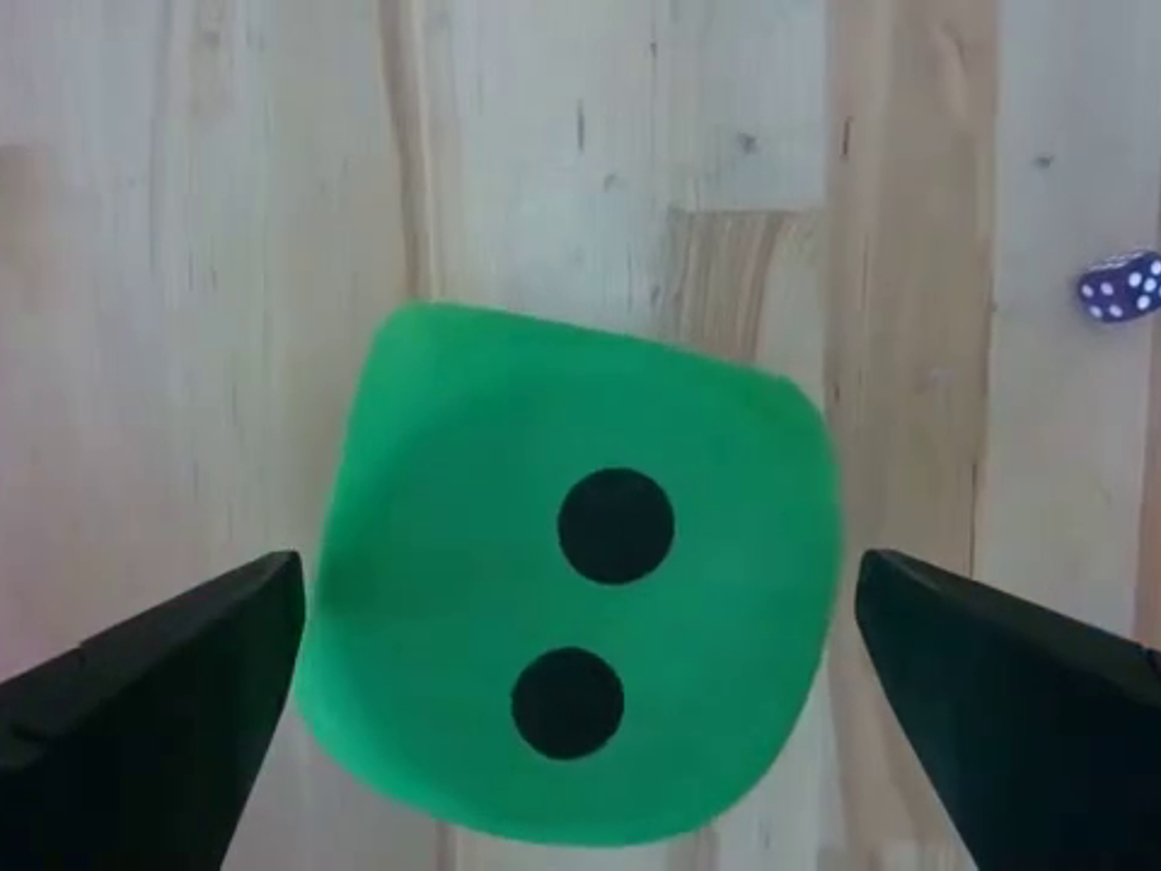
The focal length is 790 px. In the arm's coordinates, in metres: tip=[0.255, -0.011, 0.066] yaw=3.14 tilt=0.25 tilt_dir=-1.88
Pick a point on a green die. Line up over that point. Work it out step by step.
Green die: at (569, 606)
Spot straight below the gripper: (585, 577)
Offset right in the image ≈ -0.002 m
Offset up in the image ≈ -0.004 m
Image right, in the arm's axes = (cos(yaw), sin(yaw)) = (cos(3.14), sin(3.14)) = (-1.000, 0.002)
Image up, in the arm's axes = (-sin(yaw), cos(yaw)) = (-0.002, -1.000)
Move = offset right × image right + offset up × image up = -0.002 × (-1.000, 0.002) + (-0.004) × (-0.002, -1.000) = (0.002, 0.004) m
New position = tip + move = (0.255, -0.011) + (0.002, 0.004) = (0.257, -0.007) m
Distance to move = √(0.002² + 0.004²) = 0.004 m
Lined up before moving (within 0.02 m)? 0.004 < 0.02, so yes
